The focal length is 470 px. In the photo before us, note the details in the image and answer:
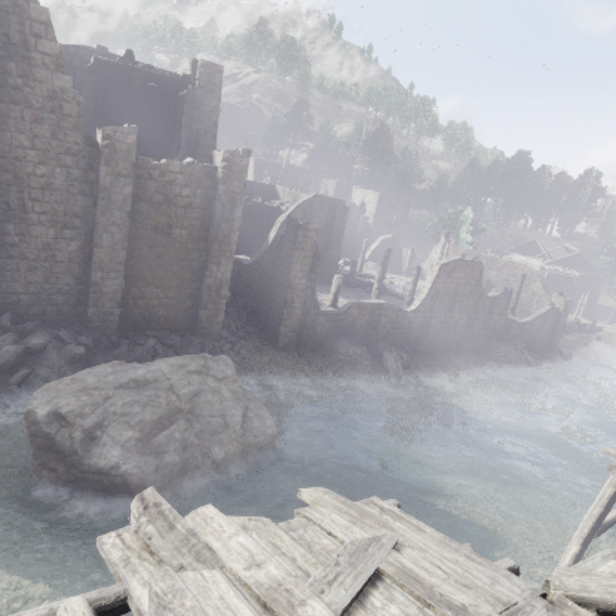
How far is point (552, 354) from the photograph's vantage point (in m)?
43.5

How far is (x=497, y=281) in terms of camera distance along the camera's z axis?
4853cm

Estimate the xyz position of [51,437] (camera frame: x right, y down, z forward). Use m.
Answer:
(-6.79, 3.43, 12.19)

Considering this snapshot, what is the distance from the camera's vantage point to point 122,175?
19.6 m

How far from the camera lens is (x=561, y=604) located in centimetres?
521

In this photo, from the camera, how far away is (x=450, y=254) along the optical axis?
53.4 m

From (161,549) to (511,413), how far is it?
91.9ft

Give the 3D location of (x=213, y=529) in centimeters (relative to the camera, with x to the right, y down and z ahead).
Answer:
(-119, 277, 574)

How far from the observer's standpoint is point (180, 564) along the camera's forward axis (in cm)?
499

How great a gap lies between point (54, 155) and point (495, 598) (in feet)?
66.0

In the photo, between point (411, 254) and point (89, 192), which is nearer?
point (89, 192)

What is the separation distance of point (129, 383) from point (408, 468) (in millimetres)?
12053

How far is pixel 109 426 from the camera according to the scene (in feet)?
43.1

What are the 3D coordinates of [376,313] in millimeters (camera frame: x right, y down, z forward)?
(4346, 462, 30580)

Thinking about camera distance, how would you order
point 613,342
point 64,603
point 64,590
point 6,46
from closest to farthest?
point 64,603 < point 64,590 < point 6,46 < point 613,342

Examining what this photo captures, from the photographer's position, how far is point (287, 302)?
26.1 m

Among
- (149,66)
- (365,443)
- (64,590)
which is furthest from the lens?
(149,66)

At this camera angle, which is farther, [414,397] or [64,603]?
[414,397]

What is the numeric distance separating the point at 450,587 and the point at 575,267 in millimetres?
75874

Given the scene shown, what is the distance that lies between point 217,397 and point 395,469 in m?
8.25

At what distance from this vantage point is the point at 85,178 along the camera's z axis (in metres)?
19.3

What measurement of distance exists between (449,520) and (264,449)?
712cm

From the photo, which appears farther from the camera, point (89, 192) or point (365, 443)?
point (365, 443)
